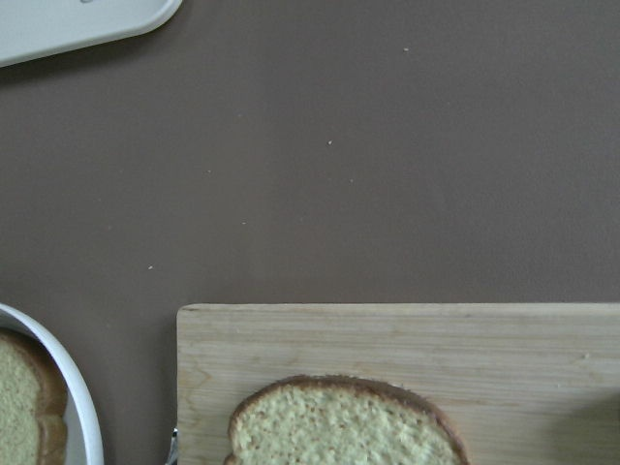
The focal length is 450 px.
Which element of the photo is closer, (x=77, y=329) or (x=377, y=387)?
(x=377, y=387)

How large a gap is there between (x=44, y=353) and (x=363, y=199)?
0.694 ft

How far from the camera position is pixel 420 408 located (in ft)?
0.580

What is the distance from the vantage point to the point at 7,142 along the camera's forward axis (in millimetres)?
309

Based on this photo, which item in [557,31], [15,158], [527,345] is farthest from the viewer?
[15,158]

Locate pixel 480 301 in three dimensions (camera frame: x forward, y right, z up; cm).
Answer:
(20.4, 7.7, -3.2)

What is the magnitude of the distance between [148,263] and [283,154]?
0.338ft

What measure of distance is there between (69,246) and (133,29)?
14.0 cm

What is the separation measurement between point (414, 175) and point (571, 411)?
119mm

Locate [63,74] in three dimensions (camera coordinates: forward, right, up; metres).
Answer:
(0.298, -0.165, 0.105)

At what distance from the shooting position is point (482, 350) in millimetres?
187

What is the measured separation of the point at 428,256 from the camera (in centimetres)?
21.3

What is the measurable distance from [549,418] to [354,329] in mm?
85

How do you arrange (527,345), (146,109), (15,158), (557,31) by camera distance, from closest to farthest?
(527,345) → (557,31) → (146,109) → (15,158)

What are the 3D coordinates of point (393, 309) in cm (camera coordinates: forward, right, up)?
(20.1, 3.7, -3.5)

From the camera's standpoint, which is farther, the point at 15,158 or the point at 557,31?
the point at 15,158

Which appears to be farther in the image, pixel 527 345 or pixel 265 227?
pixel 265 227

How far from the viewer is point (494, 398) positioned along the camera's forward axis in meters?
0.184

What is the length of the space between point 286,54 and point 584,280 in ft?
0.606

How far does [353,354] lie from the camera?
0.668 ft

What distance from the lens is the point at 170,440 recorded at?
0.249 m

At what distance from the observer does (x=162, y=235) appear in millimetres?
262

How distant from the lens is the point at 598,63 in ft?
0.649
